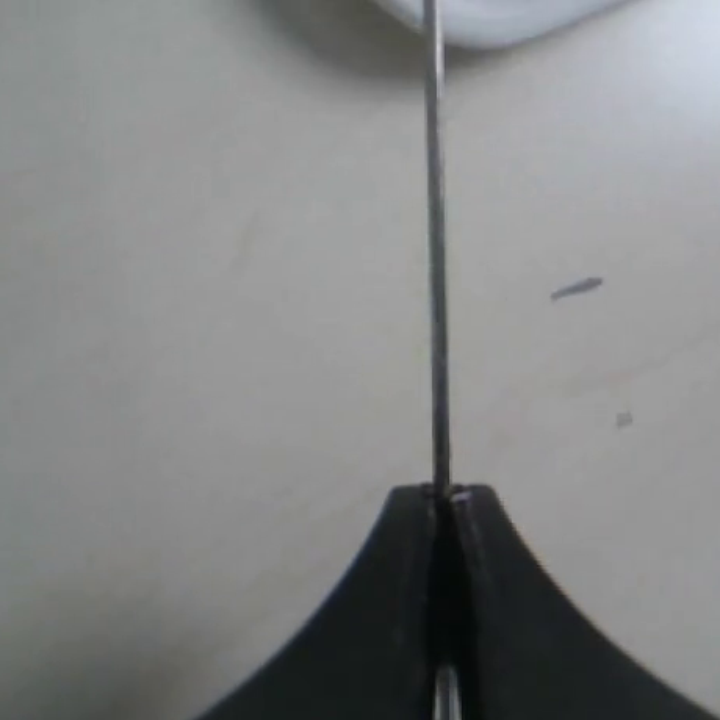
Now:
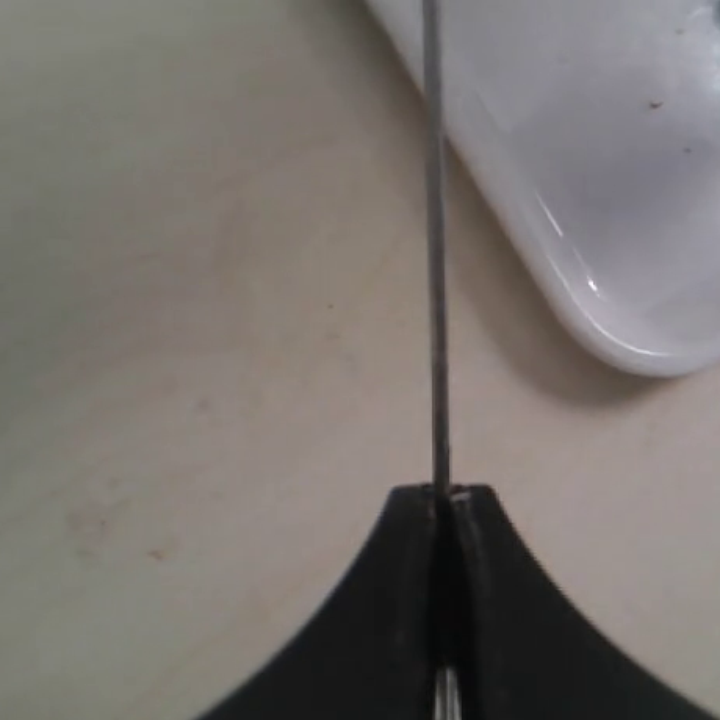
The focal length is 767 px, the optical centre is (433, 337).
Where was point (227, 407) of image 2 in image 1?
out of view
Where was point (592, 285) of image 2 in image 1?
out of view
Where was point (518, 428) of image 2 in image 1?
[267, 86]
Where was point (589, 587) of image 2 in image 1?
[340, 301]
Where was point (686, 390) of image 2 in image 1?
[502, 78]
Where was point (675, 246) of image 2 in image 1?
out of view
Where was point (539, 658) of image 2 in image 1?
on the gripper
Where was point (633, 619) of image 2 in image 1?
[390, 342]
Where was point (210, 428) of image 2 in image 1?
out of view
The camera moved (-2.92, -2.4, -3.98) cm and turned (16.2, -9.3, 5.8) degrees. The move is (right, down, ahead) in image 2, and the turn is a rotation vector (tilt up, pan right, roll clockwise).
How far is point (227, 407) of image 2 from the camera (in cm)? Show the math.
Same point in image 1: out of view, so can't triangulate
Estimated depth ≈ 16.8 cm
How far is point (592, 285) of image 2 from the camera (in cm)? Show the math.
Same point in image 1: out of view, so can't triangulate
Estimated depth ≈ 20.1 cm
